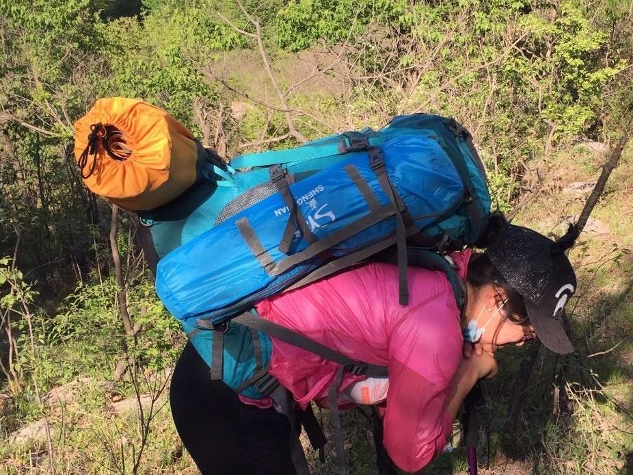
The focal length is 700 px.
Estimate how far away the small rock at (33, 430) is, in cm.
479.7
